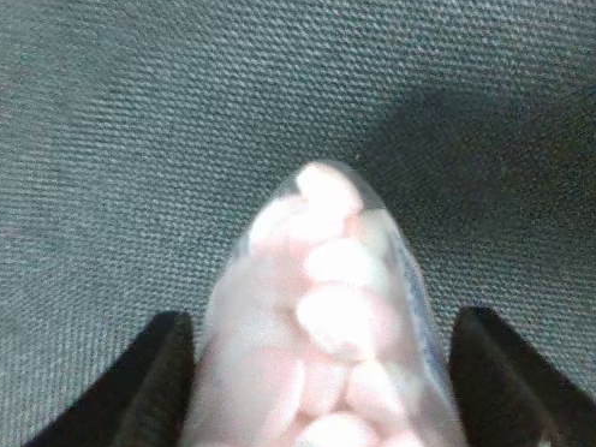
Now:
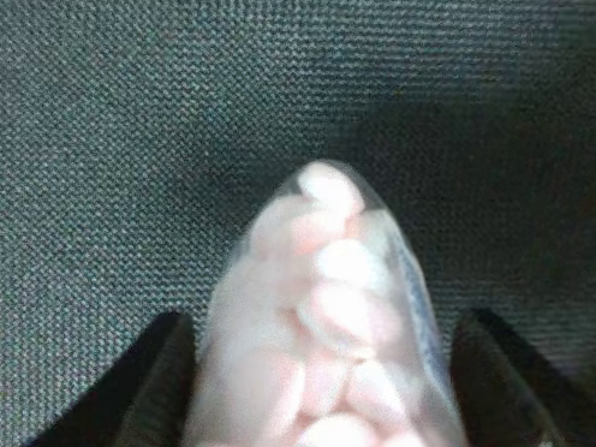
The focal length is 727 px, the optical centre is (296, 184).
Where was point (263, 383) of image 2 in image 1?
moved
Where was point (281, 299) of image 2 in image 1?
moved
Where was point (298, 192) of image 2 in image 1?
moved
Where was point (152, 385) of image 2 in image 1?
on the gripper
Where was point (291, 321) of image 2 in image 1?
moved
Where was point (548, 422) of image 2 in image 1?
on the gripper
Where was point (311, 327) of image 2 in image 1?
moved
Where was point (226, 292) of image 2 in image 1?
moved
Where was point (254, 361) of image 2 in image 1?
moved
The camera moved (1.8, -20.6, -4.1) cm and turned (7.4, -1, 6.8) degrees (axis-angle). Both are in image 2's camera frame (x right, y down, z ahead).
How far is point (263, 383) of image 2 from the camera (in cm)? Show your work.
Same point in image 1: it moved, so can't triangulate
Estimated depth ≈ 8.8 cm
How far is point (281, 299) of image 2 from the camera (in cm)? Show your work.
Same point in image 1: it moved, so can't triangulate
Estimated depth ≈ 9.8 cm
